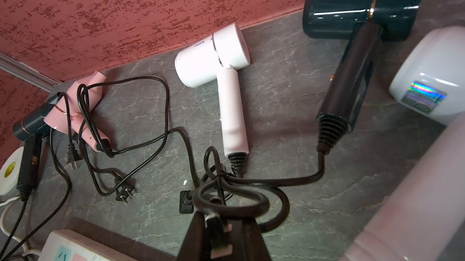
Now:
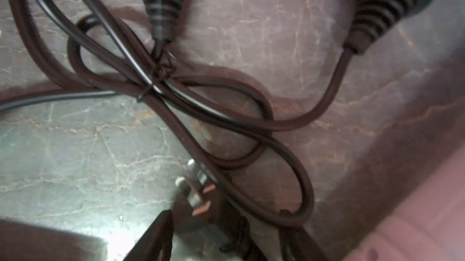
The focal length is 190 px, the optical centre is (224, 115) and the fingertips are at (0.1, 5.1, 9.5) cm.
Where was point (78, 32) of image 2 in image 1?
[209, 171]
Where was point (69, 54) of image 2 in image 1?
[203, 179]
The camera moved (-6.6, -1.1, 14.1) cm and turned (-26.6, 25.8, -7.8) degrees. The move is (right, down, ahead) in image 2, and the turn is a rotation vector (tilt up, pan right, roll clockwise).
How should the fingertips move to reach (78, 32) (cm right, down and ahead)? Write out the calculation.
Match in image 1: (209, 171)
Lens distortion: small, but non-square pixels can throw off triangulation
Depth by eye: about 8.6 cm
Right of the camera: about -6.7 cm
Down from the camera: about -3.5 cm
Offset = (right, down, depth) - fingertips = (-6.7, -3.5, 8.6) - (0.1, 5.1, 9.5) = (-6.8, -8.6, -0.9) cm
Would closing now pinch that exact spot? no
